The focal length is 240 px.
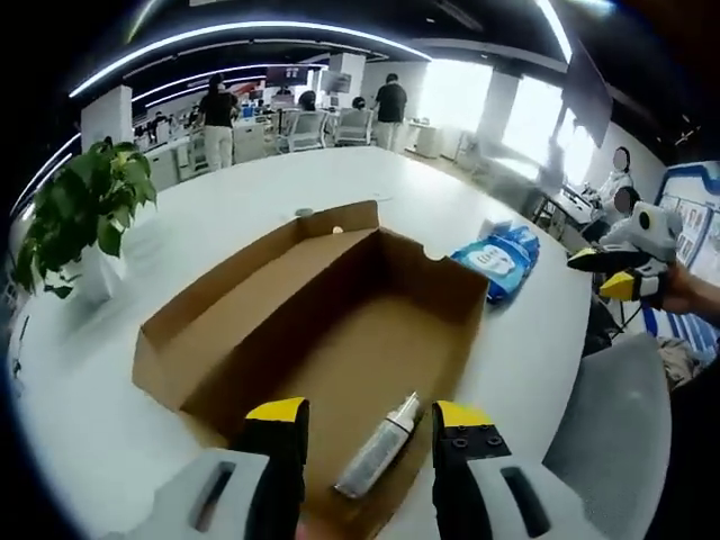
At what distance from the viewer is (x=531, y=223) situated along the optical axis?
2.181ft

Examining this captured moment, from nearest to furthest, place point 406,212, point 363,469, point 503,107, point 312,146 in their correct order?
point 363,469, point 406,212, point 312,146, point 503,107

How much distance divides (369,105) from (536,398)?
331.7cm

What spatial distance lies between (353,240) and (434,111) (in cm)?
469.4

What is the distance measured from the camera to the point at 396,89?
226.1 cm

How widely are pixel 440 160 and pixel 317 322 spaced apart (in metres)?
4.297

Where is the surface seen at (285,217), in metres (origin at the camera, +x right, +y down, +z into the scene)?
(-0.175, -0.151, 0.448)

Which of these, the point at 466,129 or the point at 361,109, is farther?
the point at 466,129

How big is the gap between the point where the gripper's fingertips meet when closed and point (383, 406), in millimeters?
120

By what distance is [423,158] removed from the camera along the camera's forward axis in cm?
354.4

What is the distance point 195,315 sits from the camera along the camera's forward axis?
24.2 cm

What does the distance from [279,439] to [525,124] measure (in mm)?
4481

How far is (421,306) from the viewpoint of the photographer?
12.61 inches

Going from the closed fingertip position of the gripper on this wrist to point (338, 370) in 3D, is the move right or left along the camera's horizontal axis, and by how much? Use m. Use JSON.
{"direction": "left", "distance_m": 0.033}

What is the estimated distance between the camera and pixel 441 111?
332.4 cm

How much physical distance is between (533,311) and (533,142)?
4.031m

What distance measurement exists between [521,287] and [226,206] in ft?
2.202

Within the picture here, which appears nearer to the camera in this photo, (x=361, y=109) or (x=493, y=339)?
(x=493, y=339)

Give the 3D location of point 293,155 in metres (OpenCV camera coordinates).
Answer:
(-0.304, -0.533, 0.788)

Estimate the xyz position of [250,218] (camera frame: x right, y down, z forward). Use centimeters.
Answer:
(-25.1, -15.2, 43.5)

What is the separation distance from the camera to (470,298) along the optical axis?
0.273 metres

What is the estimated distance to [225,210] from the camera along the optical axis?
1.478ft

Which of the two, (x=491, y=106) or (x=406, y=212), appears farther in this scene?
(x=491, y=106)

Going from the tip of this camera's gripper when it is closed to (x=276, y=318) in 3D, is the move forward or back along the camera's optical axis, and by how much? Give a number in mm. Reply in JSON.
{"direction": "forward", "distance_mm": 67}

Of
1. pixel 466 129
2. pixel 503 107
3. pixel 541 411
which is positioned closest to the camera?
pixel 541 411

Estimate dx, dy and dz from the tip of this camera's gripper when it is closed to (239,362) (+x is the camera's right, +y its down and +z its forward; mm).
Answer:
(-104, 7, 41)

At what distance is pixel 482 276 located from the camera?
9.86 inches
